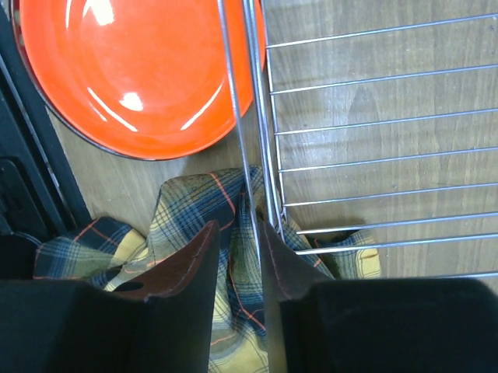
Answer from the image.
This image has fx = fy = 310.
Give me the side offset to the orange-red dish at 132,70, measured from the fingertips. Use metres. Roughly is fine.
0.08 metres left
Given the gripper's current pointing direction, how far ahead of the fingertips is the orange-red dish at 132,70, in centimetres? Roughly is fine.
12 centimetres
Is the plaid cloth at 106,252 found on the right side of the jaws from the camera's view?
no
